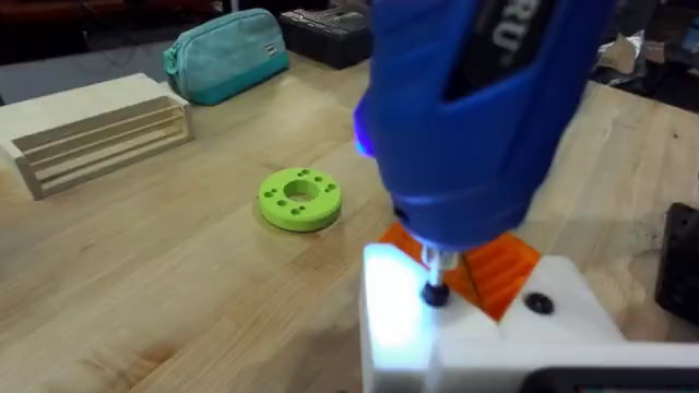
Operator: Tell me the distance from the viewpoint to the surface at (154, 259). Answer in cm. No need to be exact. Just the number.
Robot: 36
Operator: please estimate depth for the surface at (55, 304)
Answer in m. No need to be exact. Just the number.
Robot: 0.31
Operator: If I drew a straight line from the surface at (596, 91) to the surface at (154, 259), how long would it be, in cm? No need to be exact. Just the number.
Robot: 85
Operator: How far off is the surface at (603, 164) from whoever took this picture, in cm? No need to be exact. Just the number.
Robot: 57
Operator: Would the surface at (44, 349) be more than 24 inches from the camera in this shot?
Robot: no
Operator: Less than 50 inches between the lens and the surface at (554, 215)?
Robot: yes
